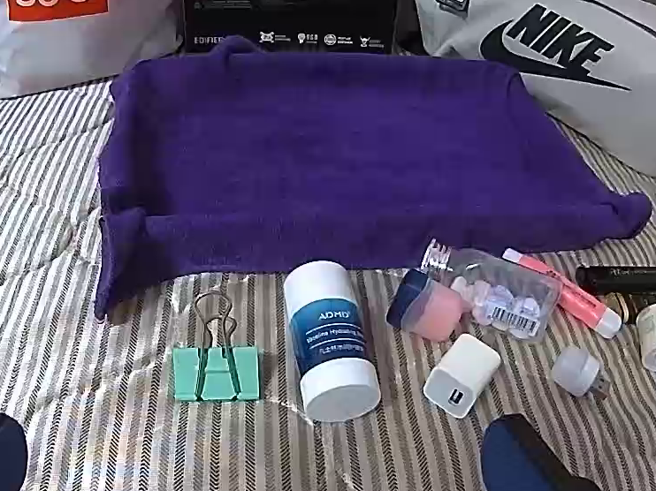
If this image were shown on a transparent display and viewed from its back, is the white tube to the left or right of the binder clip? left
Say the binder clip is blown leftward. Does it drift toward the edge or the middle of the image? the edge
